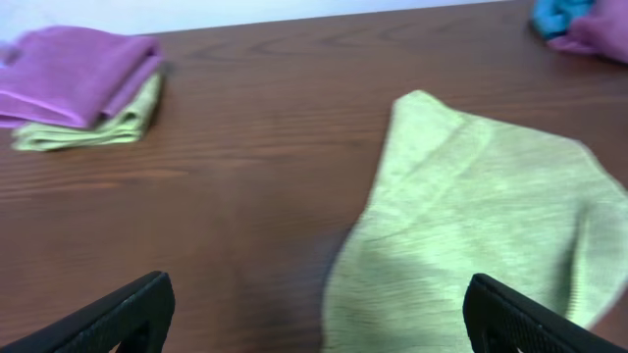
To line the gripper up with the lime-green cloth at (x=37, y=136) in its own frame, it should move 273 millimetres left and 28 millimetres down.
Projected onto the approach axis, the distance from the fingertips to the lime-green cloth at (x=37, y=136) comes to 223 millimetres.
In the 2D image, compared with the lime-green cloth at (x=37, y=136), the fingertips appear lower.
